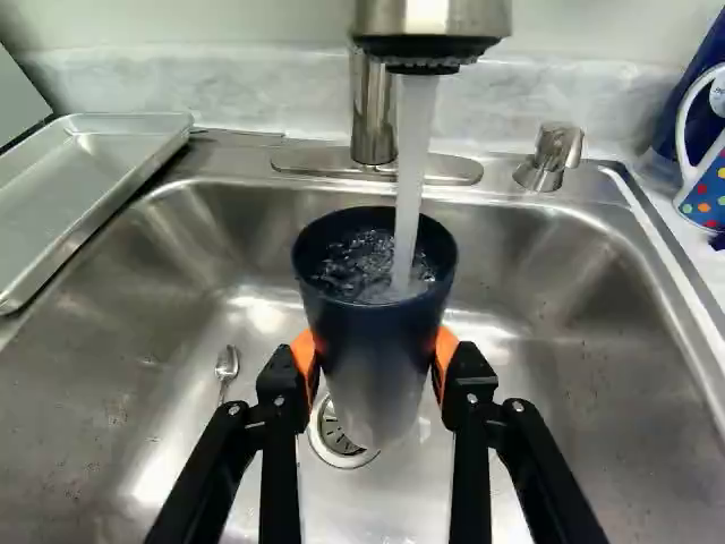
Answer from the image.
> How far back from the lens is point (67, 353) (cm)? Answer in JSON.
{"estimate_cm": 25.2}
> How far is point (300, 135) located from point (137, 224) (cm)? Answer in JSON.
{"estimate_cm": 23.5}
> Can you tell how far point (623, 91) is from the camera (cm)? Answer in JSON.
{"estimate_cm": 30.0}
